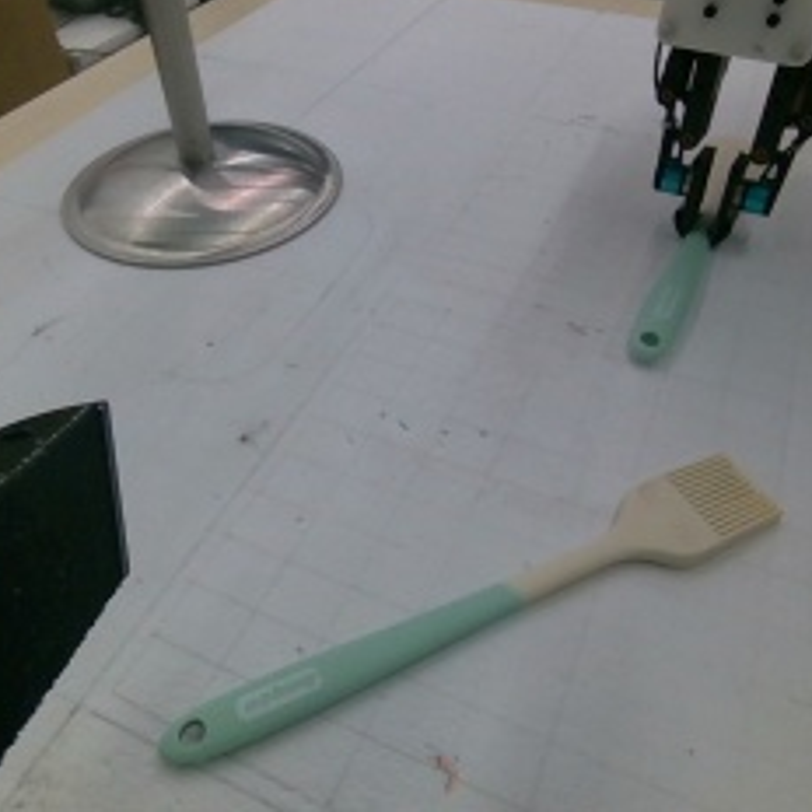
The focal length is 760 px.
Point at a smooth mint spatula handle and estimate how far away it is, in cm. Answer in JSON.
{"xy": [302, 687], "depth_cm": 21.2}
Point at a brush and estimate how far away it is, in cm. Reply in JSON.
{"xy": [694, 509], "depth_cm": 25.3}
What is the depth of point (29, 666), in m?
0.075
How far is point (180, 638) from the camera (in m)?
0.228
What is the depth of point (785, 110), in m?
0.334
